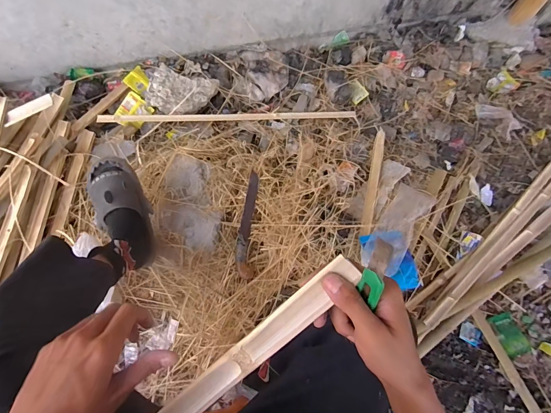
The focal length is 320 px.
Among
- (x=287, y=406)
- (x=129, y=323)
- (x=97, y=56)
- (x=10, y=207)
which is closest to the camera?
(x=129, y=323)

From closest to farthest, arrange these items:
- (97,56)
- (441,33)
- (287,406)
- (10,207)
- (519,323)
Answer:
(287,406) → (10,207) → (519,323) → (97,56) → (441,33)

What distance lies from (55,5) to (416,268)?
1.288 metres

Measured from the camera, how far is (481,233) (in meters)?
1.077

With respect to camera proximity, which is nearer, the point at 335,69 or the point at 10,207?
the point at 10,207

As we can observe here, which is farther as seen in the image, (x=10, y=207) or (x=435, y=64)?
(x=435, y=64)

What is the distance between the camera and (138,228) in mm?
776

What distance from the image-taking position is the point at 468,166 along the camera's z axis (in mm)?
1167

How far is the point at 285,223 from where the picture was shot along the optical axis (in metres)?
0.907

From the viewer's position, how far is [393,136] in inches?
48.25

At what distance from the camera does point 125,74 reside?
1.188 meters

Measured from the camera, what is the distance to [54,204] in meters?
0.900

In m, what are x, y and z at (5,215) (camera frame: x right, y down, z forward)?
(-0.759, 0.024, 0.839)

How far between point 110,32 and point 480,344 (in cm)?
146.7

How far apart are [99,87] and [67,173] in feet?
1.250

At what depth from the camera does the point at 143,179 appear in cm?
96.5

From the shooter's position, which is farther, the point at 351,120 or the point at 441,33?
the point at 441,33

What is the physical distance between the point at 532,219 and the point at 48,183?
1.498 meters

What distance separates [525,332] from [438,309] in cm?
28.7

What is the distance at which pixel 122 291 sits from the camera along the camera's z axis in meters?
0.835

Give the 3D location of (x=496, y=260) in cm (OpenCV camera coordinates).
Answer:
(65.0, 16.4, 101.5)

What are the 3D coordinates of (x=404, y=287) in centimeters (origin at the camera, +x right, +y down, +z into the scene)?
(33.7, 21.9, 87.8)

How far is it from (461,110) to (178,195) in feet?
3.652
